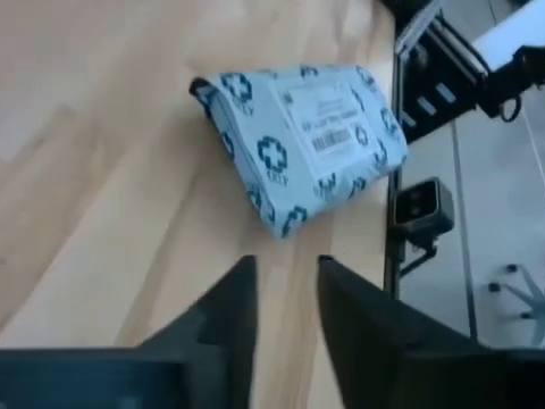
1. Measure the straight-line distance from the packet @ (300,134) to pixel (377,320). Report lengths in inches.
Approximately 7.5 inches
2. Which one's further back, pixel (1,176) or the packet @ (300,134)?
The packet @ (300,134)
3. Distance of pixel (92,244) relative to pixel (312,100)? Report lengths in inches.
Approximately 6.9 inches
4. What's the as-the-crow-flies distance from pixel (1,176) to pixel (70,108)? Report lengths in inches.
Approximately 2.4 inches
